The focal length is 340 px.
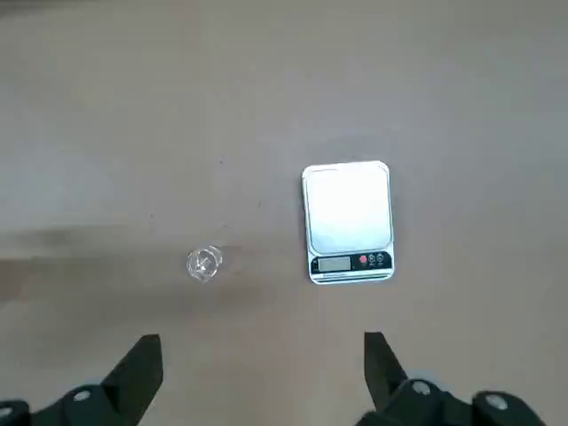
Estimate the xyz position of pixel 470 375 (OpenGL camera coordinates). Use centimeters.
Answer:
(33.4, -29.0, -61.3)

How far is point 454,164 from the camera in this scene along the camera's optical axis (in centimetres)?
59.5

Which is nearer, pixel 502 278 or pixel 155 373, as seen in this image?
pixel 155 373

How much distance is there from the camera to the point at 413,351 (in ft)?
2.007

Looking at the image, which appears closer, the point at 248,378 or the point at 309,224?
the point at 309,224

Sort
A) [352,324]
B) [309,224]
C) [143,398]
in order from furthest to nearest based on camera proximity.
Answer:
1. [352,324]
2. [309,224]
3. [143,398]

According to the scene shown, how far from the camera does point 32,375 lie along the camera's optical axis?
61.6 centimetres

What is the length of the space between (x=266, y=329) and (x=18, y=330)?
17.60 inches

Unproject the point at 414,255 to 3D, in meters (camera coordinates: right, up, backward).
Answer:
(0.227, -0.071, -0.604)

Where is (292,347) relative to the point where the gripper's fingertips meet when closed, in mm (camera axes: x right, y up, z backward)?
(22, -183, -458)

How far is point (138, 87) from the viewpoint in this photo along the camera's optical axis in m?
0.590

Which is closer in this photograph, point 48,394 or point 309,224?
point 309,224

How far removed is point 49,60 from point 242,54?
33.4 cm

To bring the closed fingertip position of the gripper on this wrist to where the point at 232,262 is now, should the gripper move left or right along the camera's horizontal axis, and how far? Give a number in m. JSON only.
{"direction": "left", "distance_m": 0.085}

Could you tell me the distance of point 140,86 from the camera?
0.590 metres

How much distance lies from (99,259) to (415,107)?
2.018ft

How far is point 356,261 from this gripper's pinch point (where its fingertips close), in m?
0.450

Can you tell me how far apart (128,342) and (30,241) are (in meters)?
0.249

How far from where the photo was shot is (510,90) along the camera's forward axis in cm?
58.8

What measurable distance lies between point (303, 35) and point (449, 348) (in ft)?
1.995

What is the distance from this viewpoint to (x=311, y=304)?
2.000ft

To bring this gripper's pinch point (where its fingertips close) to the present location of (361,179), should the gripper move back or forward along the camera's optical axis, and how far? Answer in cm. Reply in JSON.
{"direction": "forward", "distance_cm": 41.2}

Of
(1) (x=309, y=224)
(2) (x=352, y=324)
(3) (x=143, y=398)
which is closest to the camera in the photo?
(3) (x=143, y=398)

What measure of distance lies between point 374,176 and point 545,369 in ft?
1.541

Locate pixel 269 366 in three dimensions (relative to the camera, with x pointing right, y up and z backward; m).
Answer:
(-0.028, -0.272, -0.615)

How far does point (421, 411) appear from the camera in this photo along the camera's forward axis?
0.287ft

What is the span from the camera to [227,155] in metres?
0.597
